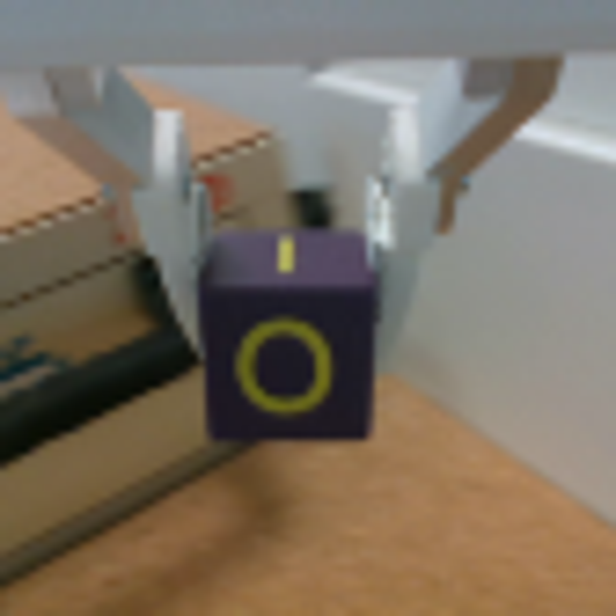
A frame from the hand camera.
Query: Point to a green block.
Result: green block not found
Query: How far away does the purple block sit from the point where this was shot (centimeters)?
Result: 17.5
